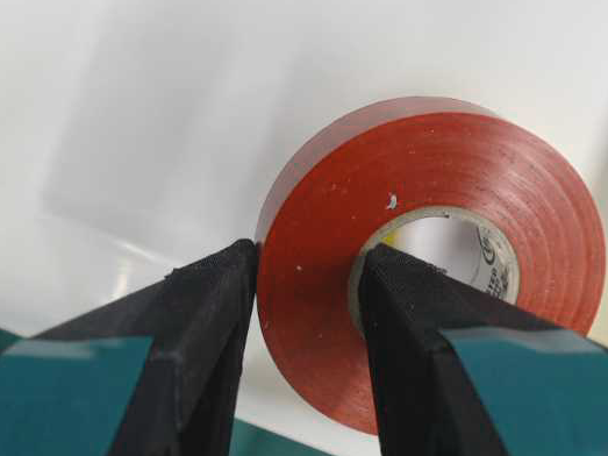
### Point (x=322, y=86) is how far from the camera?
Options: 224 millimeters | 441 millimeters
224 millimeters

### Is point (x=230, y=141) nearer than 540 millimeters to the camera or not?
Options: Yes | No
Yes

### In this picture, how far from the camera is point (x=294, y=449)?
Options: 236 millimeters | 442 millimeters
236 millimeters

